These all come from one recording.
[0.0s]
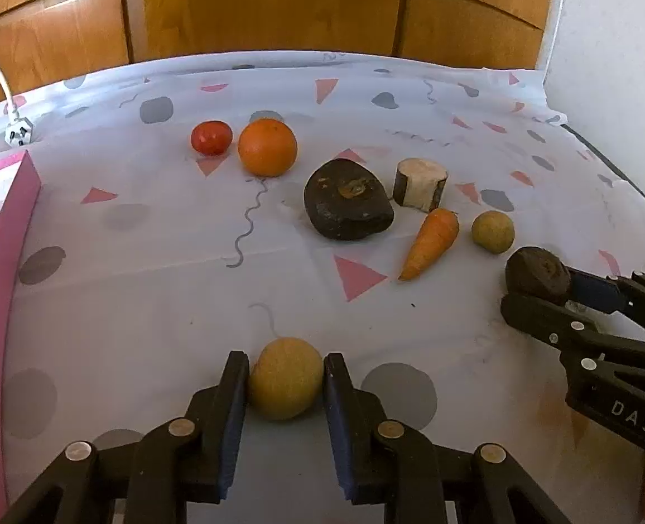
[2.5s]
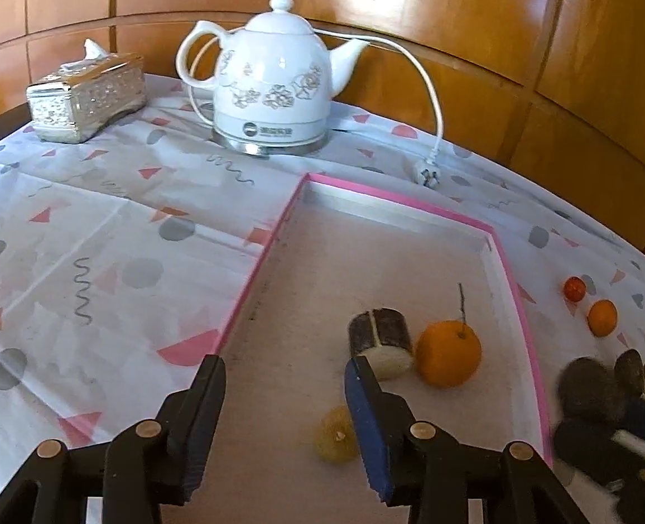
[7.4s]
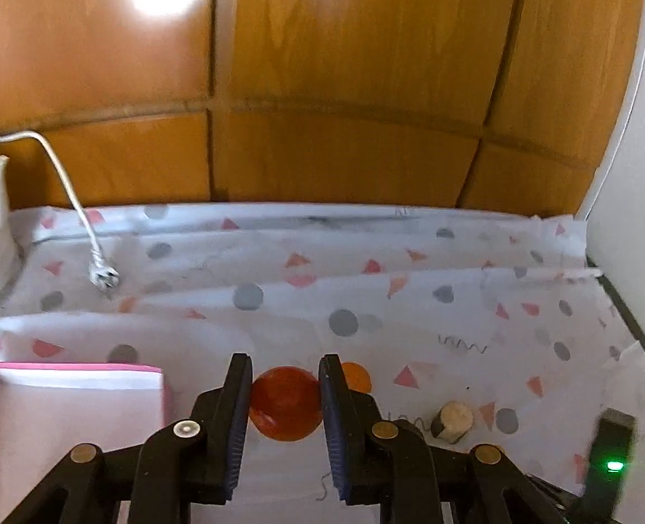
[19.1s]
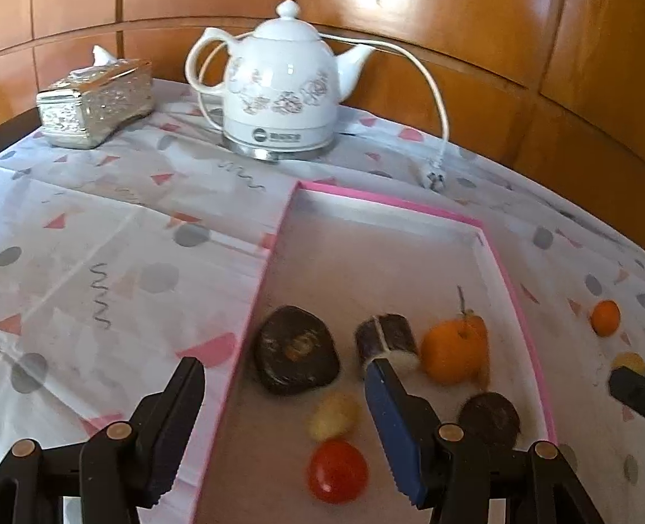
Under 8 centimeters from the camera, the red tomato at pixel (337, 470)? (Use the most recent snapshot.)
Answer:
No
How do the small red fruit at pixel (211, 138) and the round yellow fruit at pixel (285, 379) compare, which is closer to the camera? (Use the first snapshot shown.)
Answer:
round yellow fruit
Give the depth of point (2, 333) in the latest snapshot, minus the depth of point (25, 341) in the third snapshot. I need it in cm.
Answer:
-7.6
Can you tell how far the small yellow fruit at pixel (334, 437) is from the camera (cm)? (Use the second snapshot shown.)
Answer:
13.8
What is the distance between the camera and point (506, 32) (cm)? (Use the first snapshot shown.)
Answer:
47.5
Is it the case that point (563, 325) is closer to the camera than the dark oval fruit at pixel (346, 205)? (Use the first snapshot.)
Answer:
Yes
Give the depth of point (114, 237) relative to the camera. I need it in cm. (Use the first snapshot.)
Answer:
15.6
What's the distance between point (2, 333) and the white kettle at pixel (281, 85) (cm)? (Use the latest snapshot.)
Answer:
35.4
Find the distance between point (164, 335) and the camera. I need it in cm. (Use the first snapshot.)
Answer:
12.2
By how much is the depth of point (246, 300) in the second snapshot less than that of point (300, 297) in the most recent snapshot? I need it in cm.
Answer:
4.9
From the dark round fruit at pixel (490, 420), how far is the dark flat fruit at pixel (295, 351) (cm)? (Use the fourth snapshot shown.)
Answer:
11.7
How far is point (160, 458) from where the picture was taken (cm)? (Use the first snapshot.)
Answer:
6.0
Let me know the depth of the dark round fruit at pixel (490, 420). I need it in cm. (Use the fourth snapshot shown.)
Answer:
15.9
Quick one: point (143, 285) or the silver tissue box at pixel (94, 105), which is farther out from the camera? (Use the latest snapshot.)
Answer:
silver tissue box at pixel (94, 105)
